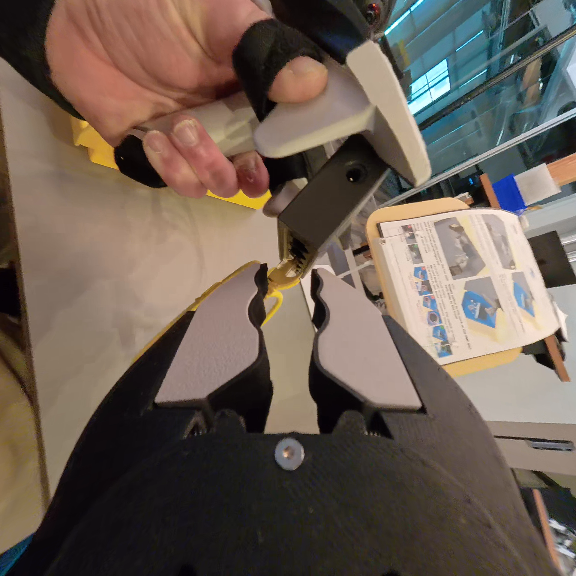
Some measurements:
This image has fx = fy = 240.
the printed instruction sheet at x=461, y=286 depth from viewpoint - 18.3in
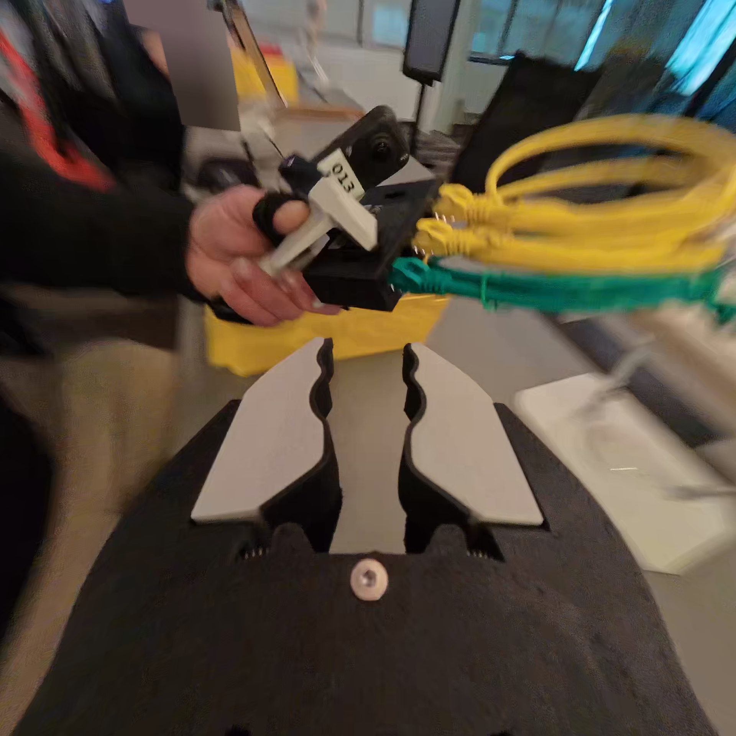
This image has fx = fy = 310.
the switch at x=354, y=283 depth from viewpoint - 6.2in
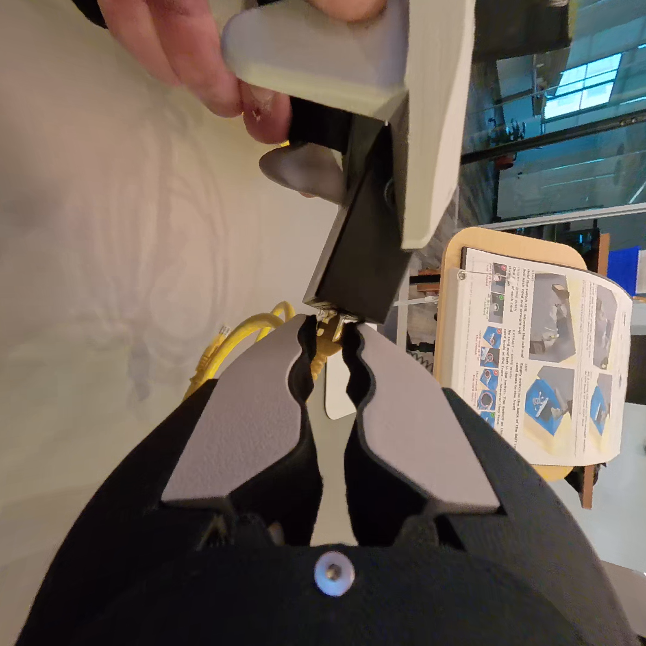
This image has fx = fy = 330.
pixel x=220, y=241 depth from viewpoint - 12.9in
